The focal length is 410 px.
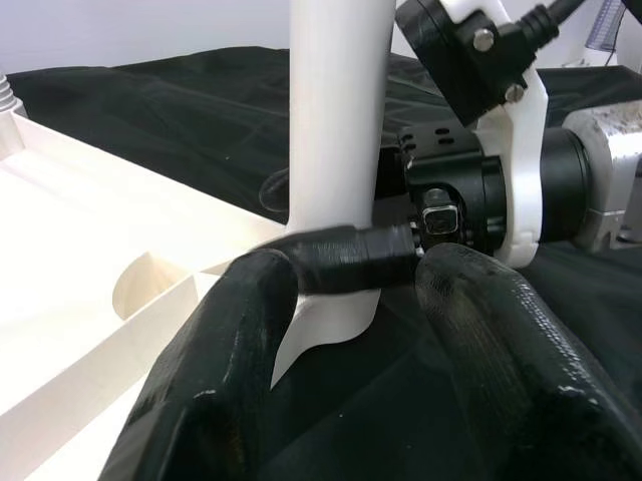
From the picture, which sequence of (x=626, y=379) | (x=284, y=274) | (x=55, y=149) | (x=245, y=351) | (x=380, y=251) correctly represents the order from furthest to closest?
(x=55, y=149), (x=626, y=379), (x=380, y=251), (x=284, y=274), (x=245, y=351)

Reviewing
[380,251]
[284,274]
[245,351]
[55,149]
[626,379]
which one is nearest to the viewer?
[245,351]

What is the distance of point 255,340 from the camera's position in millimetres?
66

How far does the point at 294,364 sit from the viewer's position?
198 millimetres

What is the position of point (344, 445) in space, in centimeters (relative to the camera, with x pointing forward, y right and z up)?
(17.0, 0.9, -8.7)

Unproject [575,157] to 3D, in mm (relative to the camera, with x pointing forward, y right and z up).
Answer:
(139, 86, 27)

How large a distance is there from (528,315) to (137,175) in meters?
0.23

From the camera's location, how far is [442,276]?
0.08 metres

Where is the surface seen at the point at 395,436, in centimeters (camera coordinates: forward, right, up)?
(17.4, 3.1, -8.5)

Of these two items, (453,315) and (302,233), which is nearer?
(453,315)

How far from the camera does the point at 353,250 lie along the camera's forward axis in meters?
0.13

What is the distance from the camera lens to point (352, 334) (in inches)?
7.90

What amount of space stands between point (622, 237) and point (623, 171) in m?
0.03

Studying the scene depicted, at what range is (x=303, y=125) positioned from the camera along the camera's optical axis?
143 millimetres

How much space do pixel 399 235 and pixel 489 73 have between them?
0.179ft

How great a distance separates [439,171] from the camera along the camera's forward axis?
148 mm

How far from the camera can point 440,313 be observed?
83 millimetres

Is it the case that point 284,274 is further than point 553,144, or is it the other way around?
point 553,144

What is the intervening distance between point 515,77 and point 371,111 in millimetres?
45

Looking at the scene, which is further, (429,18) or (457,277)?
(429,18)

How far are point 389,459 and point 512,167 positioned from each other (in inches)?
4.84

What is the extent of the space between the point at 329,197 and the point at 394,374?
0.323 feet

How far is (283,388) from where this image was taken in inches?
7.45
